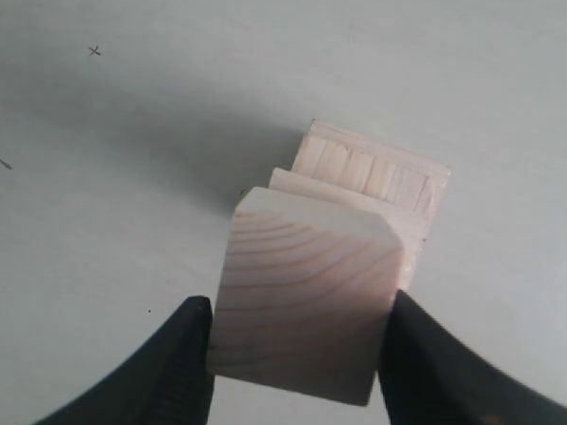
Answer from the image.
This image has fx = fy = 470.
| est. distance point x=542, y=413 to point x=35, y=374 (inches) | 14.5 |
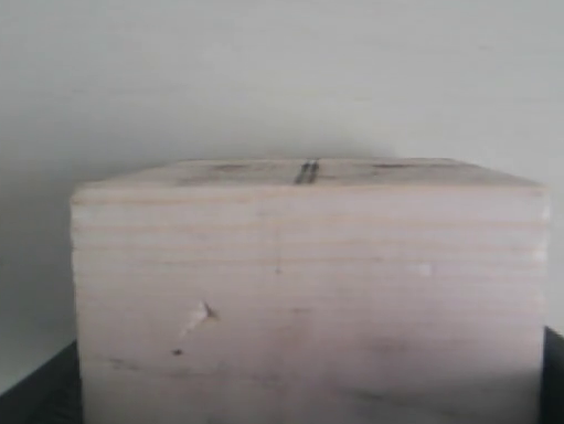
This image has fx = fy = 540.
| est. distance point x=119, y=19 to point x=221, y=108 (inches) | 1.6 |
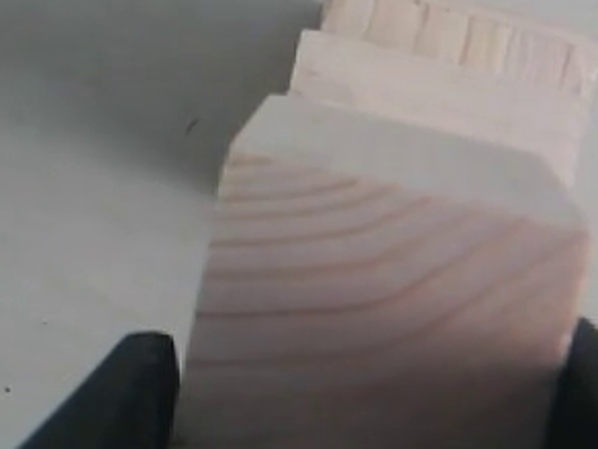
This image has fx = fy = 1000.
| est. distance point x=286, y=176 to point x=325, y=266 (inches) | 0.4 |
